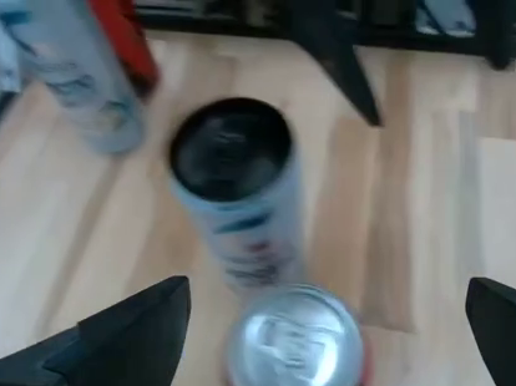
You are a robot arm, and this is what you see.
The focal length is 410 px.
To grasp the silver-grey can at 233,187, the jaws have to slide left.
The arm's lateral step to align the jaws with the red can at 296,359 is one centimetre to the left.
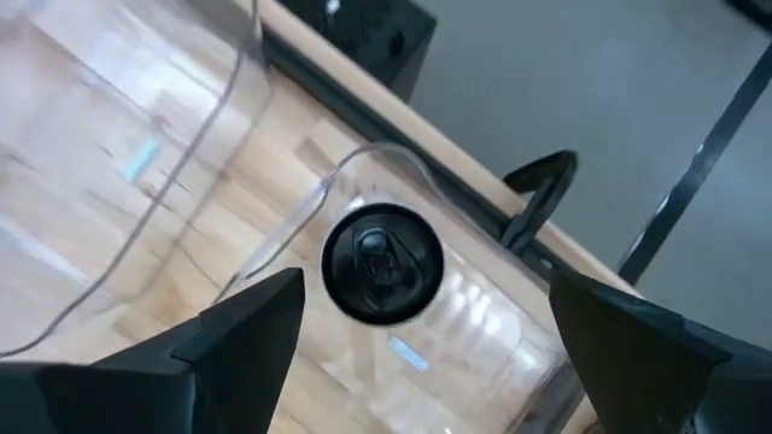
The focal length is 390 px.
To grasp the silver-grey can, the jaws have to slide left.
